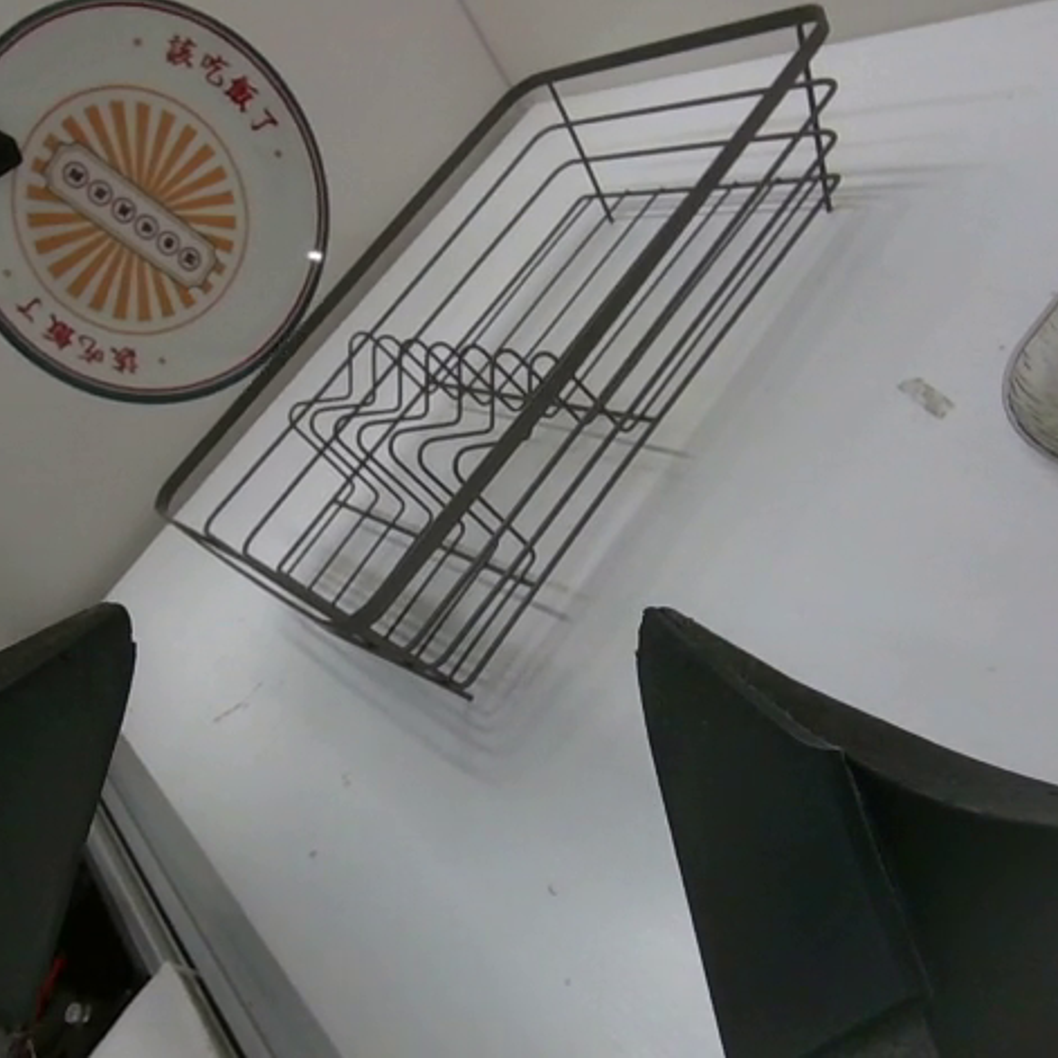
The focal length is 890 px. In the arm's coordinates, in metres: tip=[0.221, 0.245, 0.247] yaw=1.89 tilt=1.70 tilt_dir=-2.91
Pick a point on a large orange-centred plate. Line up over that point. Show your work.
Large orange-centred plate: at (149, 254)
Going straight down, the gripper lands at: (827, 1038)
Error right in the picture ≈ -0.162 m
Error up in the picture ≈ 0.335 m
Picture right, in the arm's axes = (cos(yaw), sin(yaw)) = (cos(1.89), sin(1.89)) = (-0.314, 0.949)
Picture up, in the arm's axes = (-sin(yaw), cos(yaw)) = (-0.949, -0.314)
Move = error right × picture right + error up × picture up = -0.162 × (-0.314, 0.949) + 0.335 × (-0.949, -0.314) = (-0.267, -0.259) m
New position = tip + move = (0.221, 0.245) + (-0.267, -0.259) = (-0.046, -0.014) m
Distance to move = √((-0.267)² + (-0.259)²) = 0.372 m
Lined up to begin with (within 0.02 m)? 0.372 ≥ 0.02, so no
